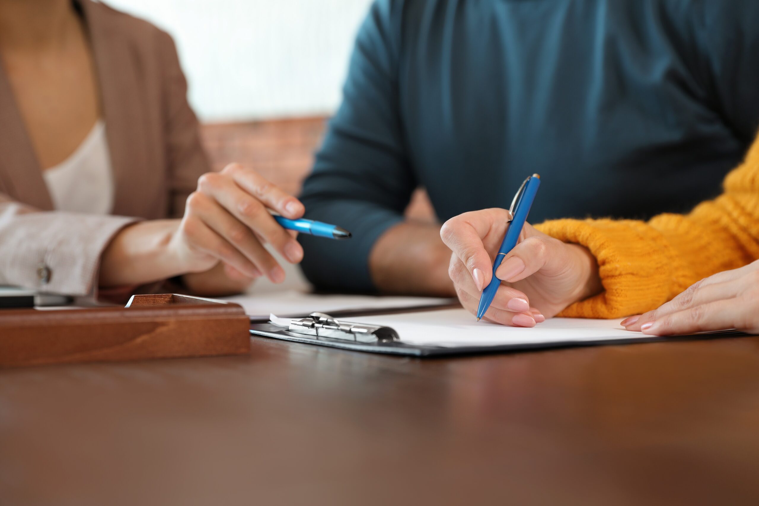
### Does the black clipboard or point <713, 31> sit farther from the camera?
point <713, 31>

### Does point <253, 189> or the metal clipboard clip at <341, 329> sit farther from the camera?
point <253, 189>

### Does point <232, 349> or the pen clip at <517, 199> sit farther from the camera?
pen clip at <517, 199>

### At what distance from the camera does the blue ballpoint pen at <510, 236> appear in cm?
73.5

### depth from camera for point <709, 296>
(Unit: cm)
71.2

### Using depth, how far is the metal clipboard clip at <341, 329> from the pen clip at <517, 199> in cm?
19.0

